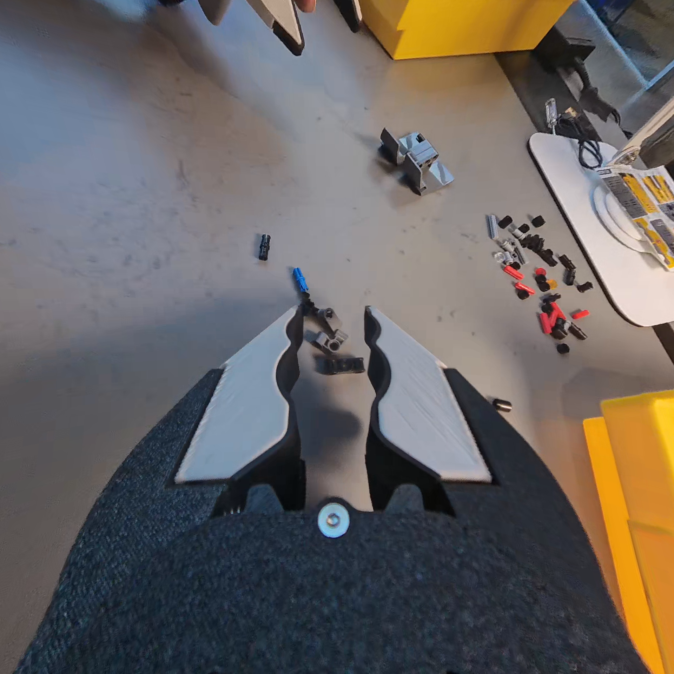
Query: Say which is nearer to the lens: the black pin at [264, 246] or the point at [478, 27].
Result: the black pin at [264, 246]
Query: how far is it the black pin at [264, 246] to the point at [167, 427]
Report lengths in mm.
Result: about 122 mm
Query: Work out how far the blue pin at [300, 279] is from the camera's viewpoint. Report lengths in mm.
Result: about 167 mm
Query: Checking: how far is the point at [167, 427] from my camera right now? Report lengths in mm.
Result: about 73 mm
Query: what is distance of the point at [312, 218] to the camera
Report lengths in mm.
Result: about 190 mm
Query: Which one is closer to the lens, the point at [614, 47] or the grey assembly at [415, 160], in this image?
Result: the grey assembly at [415, 160]
